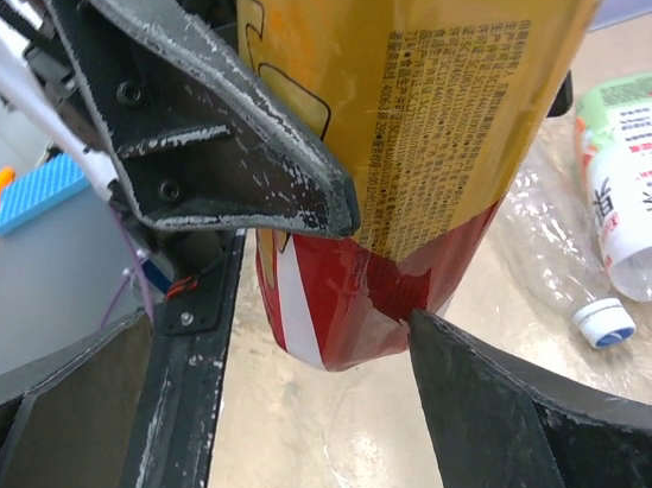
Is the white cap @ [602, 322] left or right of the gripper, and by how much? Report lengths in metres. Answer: 0.216 m right.
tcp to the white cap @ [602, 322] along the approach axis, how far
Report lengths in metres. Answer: 0.087 m.
